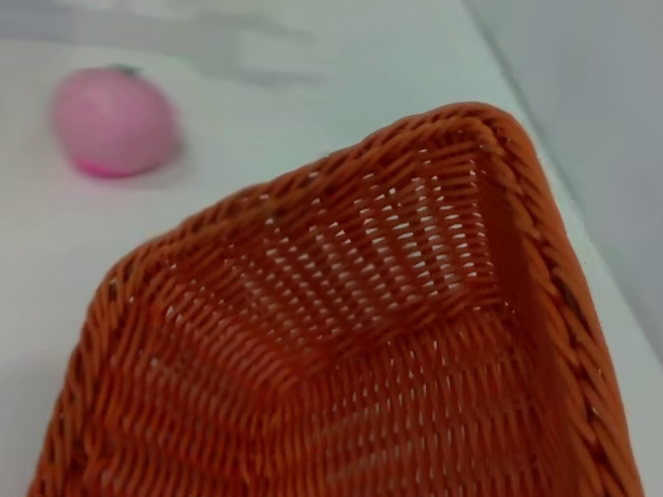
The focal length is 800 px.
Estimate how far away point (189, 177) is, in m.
0.481
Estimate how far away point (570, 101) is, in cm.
57.4
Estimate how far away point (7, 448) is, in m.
0.339
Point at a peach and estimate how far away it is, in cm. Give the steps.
Pixel: (112, 123)
Edge pixels: (101, 67), (128, 178)
Span in pixels = sqrt((128 - 101)^2 + (178 - 67)^2) = 114 px
Real span: about 6.3 cm
Distance from the camera = focal length * real span / span in pixels = 800 * 6.3 / 114 = 44.2 cm
